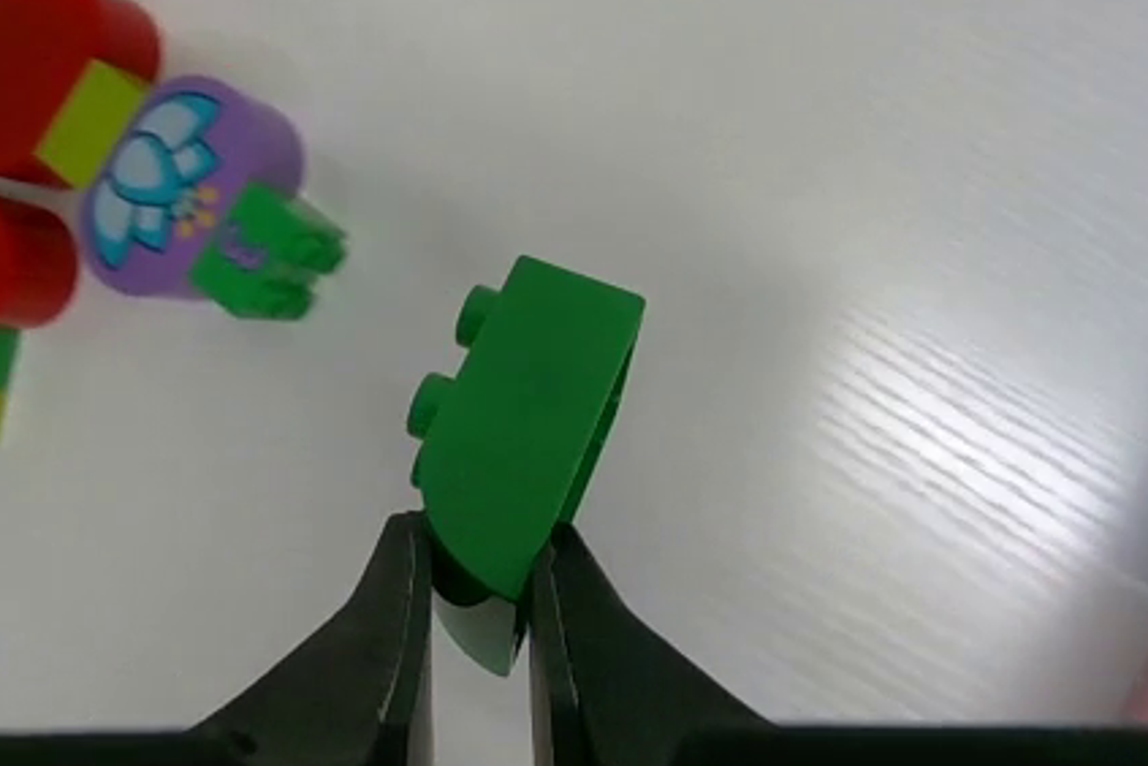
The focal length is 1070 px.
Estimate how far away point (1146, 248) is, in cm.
25.7
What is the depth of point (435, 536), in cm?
12.9
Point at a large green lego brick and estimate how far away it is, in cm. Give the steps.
Location: (514, 427)
Endpoints: (453, 559), (568, 272)
Span in pixels = sqrt((568 - 453)^2 + (559 - 272)^2) = 309 px
Real span ≈ 4.0 cm
Distance from the camera = focal length * real span / span in pixels = 1070 * 4.0 / 309 = 13.9 cm
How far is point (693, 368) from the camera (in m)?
0.28
